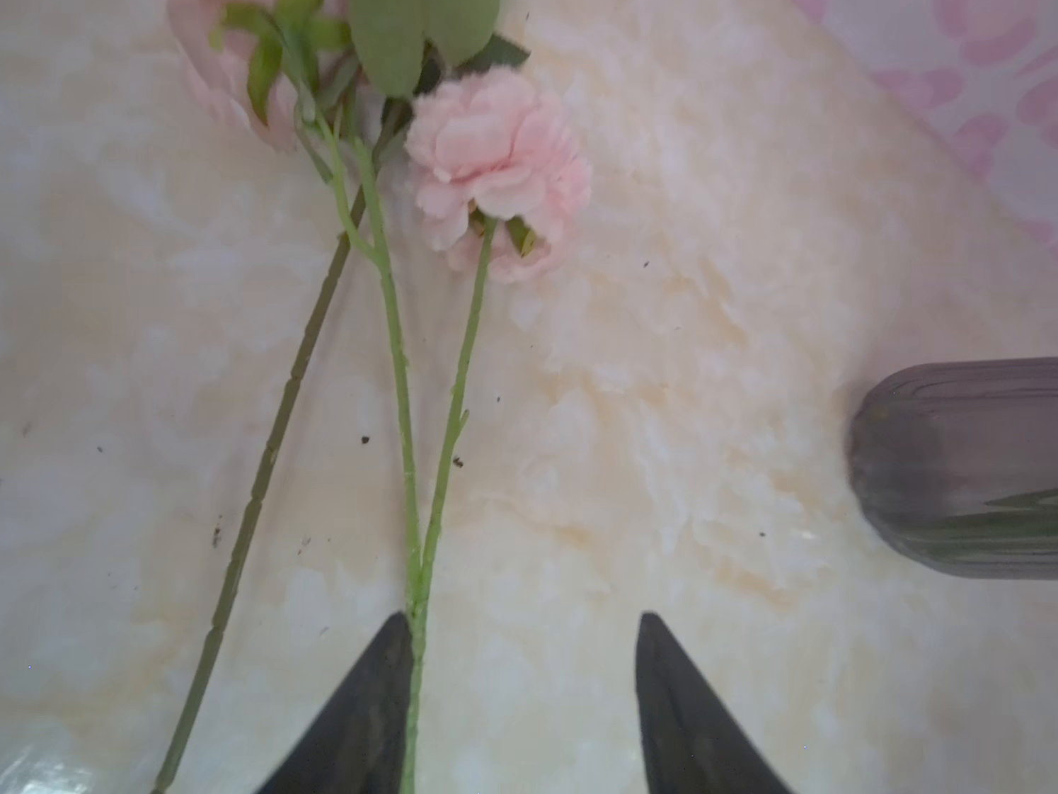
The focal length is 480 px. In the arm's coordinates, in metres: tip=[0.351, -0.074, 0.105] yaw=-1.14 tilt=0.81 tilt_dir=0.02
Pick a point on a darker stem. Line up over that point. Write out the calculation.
Darker stem: at (265, 474)
Going straight down, the gripper lands at: (421, 582)
Gap right in the image ≈ -0.054 m
Gap up in the image ≈ 0.036 m
Image right, in the arm's axes = (cos(yaw), sin(yaw)) = (cos(-1.14), sin(-1.14)) = (0.418, -0.909)
Image up, in the arm's axes = (-sin(yaw), cos(yaw)) = (0.909, 0.418)
Move = gap right × image right + gap up × image up = -0.054 × (0.418, -0.909) + 0.036 × (0.909, 0.418) = (0.010, 0.064) m
New position = tip + move = (0.351, -0.074) + (0.010, 0.064) = (0.361, -0.010) m
Distance to move = √(0.010² + 0.064²) = 0.065 m
Lined up before the move (within 0.02 m)? 0.065 ≥ 0.02, so no
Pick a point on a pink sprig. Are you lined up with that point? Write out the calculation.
Pink sprig: at (497, 165)
Going straight down, the gripper lands at: (421, 582)
Gap right in the image ≈ 0.012 m
Gap up in the image ≈ 0.136 m
Image right, in the arm's axes = (cos(yaw), sin(yaw)) = (cos(-1.14), sin(-1.14)) = (0.418, -0.909)
Image up, in the arm's axes = (-sin(yaw), cos(yaw)) = (0.909, 0.418)
Move = gap right × image right + gap up × image up = 0.012 × (0.418, -0.909) + 0.136 × (0.909, 0.418) = (0.129, 0.046) m
New position = tip + move = (0.351, -0.074) + (0.129, 0.046) = (0.480, -0.028) m
Distance to move = √(0.129² + 0.046²) = 0.137 m
Lined up (within 0.02 m)? 0.137 ≥ 0.02, so no
